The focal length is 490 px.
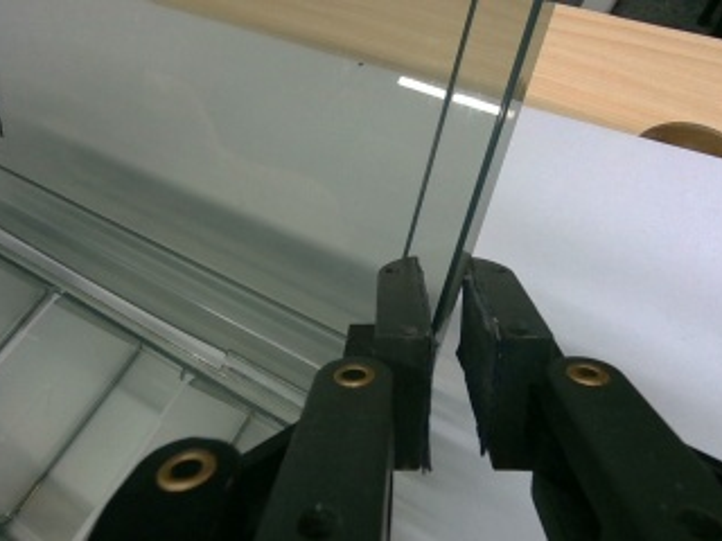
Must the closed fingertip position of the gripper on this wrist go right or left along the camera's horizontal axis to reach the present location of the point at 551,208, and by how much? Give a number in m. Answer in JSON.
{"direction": "right", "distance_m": 0.051}

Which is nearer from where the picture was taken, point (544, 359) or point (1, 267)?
point (544, 359)

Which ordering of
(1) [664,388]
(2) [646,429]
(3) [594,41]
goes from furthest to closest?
(3) [594,41], (1) [664,388], (2) [646,429]

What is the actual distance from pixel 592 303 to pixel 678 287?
0.03 meters

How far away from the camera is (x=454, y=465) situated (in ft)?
0.46

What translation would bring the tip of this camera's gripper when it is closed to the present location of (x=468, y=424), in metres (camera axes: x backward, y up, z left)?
(-0.032, -0.040, -0.014)

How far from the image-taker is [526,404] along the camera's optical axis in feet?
0.25

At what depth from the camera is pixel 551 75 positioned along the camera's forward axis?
23.4 centimetres

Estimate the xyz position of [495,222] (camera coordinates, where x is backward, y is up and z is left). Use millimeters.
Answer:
(-174, 17, -49)

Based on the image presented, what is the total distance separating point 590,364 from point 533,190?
120 mm

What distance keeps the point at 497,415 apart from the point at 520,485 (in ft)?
0.24

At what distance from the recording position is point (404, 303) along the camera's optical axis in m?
0.09

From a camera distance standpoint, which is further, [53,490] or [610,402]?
[53,490]

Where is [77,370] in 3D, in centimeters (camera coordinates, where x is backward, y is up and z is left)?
(-15.4, -3.0, 8.5)

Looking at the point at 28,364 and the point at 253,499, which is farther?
the point at 28,364

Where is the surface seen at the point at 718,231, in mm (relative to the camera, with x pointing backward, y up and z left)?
(-156, 13, -121)

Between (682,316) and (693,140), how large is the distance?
0.336 ft

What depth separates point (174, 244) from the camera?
0.17 metres

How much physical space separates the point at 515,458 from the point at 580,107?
19.6 cm

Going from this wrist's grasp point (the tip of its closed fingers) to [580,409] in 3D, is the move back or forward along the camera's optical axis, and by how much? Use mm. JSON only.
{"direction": "back", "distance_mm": 51}

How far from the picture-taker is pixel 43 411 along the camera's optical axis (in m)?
0.15

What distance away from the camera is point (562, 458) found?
0.06m

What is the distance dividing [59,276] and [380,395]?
0.12 m

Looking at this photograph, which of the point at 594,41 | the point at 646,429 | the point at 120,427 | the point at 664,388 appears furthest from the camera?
the point at 594,41

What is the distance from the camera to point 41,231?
7.09 inches

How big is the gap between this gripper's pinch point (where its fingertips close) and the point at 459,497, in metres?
0.06

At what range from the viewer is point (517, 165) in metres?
0.18
